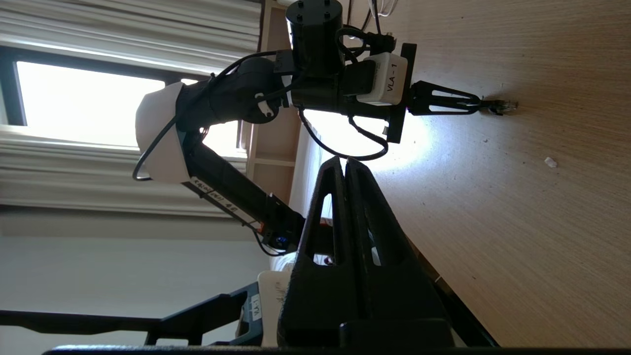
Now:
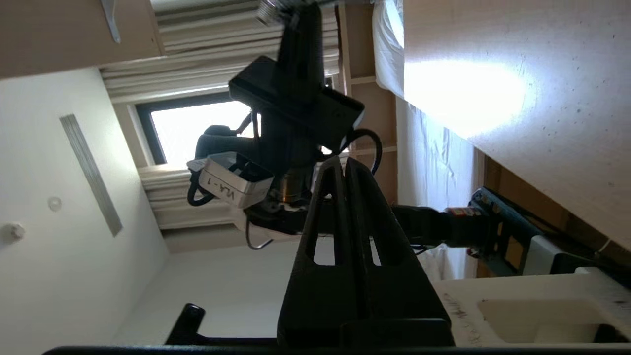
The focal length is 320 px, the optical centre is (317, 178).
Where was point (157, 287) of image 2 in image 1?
out of view
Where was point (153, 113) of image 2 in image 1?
[19, 63]
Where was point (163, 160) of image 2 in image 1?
[22, 122]
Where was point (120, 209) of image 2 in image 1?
out of view
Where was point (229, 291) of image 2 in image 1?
[77, 288]
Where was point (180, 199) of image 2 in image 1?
[35, 171]
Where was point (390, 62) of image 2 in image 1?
hidden
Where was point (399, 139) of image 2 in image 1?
[298, 157]
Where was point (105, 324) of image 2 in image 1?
out of view
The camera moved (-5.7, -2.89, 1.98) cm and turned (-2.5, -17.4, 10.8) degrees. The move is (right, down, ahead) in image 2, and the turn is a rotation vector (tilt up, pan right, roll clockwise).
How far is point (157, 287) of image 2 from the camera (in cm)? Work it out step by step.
Match in image 1: out of view, so can't triangulate
Depth by eye: about 252.3 cm
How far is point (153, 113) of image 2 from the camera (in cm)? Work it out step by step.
Match in image 1: (19, 63)
Lens distortion: small
Without the rotation = (19, 63) rotated by (2.5, 17.4, -10.8) degrees = (148, 111)
Disparity in x = 148 - 153 = -5 px, too small to triangulate
Depth by eye: about 266.4 cm
